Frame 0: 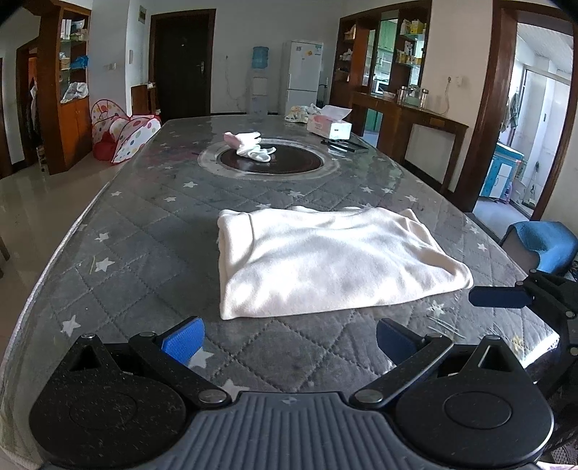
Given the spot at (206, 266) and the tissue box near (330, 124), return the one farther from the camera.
The tissue box near (330, 124) is deeper.
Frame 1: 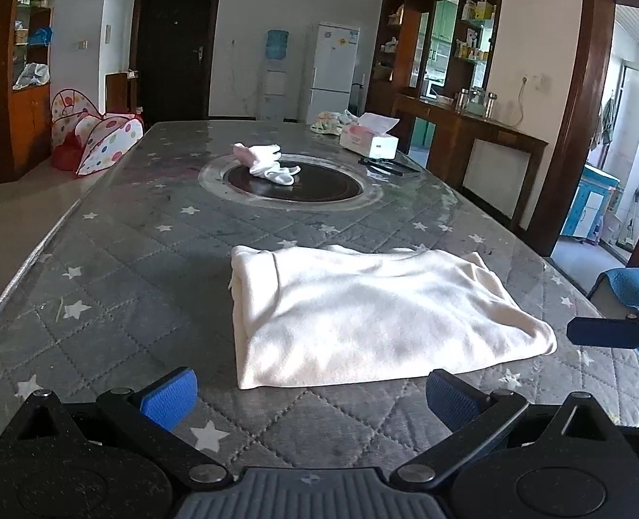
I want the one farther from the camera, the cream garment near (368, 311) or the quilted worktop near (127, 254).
The more distant is the quilted worktop.
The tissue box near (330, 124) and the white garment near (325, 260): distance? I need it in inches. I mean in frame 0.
It's about 24.4 inches.
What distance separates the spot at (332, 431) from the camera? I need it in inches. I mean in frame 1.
It's 8.0 inches away.
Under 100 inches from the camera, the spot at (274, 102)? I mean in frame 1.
no
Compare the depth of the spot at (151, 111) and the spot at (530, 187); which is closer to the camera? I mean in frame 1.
Going with the spot at (530, 187).
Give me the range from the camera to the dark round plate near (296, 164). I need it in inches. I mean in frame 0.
Approximately 22.3 inches.
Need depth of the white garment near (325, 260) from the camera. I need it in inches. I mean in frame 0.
The camera is 10.3 inches from the white garment near (325, 260).
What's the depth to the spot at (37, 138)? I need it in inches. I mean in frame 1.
That's 100.3 inches.
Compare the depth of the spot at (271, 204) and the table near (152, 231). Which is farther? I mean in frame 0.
The spot at (271, 204), by depth.
